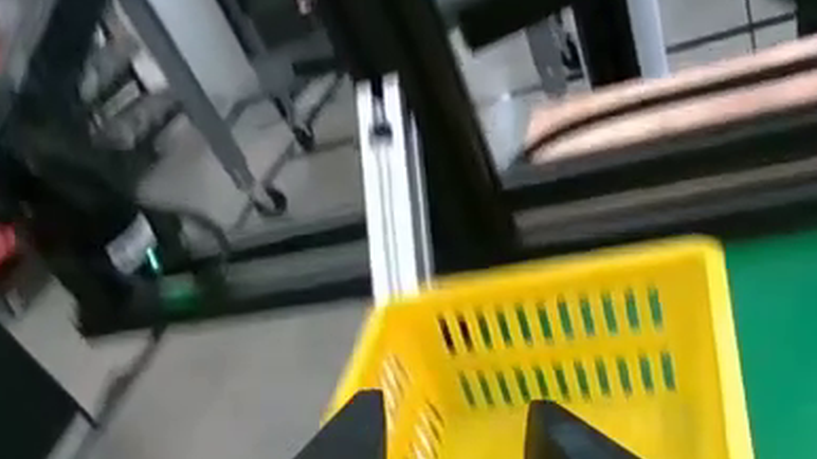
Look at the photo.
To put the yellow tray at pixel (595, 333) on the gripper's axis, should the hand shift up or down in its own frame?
down
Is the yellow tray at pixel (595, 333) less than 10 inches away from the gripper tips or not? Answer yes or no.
yes
